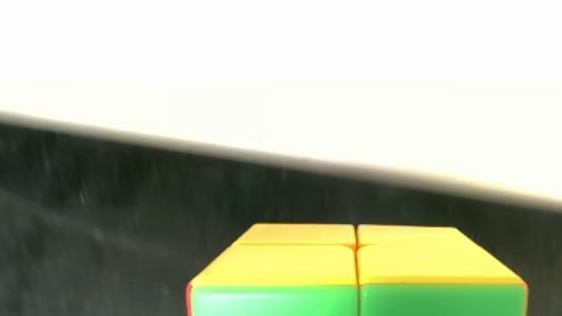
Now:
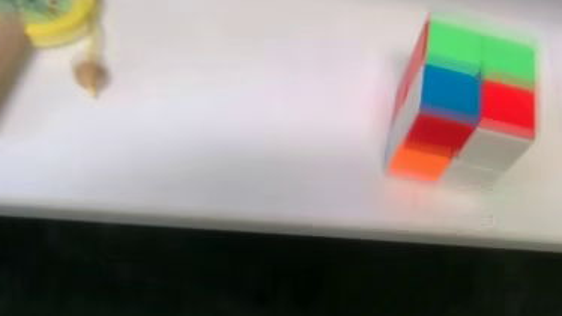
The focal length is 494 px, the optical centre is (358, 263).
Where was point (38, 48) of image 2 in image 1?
out of view
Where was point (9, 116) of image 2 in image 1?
out of view
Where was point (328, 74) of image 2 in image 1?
out of view
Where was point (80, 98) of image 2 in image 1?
out of view
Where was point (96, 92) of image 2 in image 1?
out of view
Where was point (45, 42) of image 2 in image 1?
out of view
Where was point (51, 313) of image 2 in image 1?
out of view
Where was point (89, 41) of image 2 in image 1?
out of view
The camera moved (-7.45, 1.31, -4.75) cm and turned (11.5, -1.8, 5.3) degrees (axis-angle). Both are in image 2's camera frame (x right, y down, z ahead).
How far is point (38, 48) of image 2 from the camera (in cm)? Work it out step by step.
In image 1: out of view, so can't triangulate
Depth ≈ 21.6 cm
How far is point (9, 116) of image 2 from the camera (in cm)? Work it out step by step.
In image 1: out of view, so can't triangulate
Depth ≈ 20.4 cm
